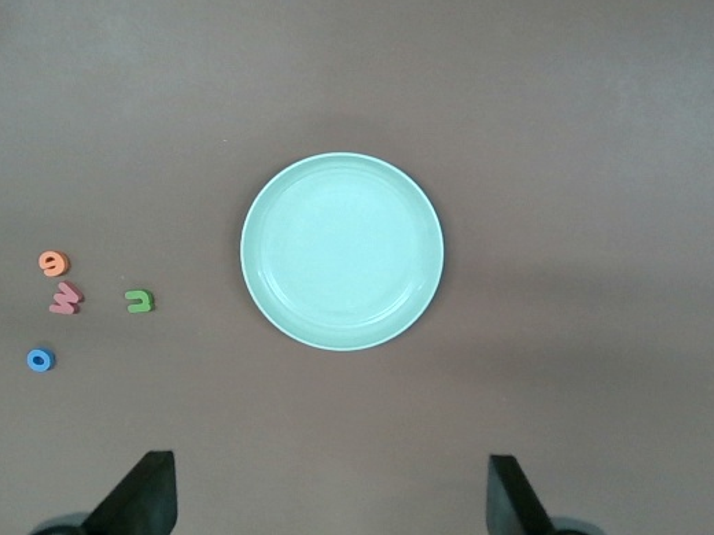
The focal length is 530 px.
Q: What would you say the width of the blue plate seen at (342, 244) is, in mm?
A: 199 mm.
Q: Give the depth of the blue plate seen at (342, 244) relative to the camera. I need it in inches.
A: 21.2 in.
